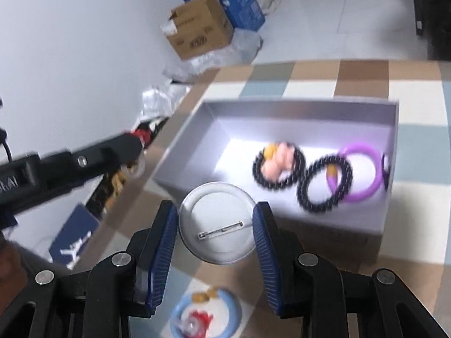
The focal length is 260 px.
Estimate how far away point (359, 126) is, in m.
0.183
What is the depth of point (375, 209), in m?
0.162
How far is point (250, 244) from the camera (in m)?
0.117
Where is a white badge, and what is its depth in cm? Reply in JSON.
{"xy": [218, 224], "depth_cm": 12.1}
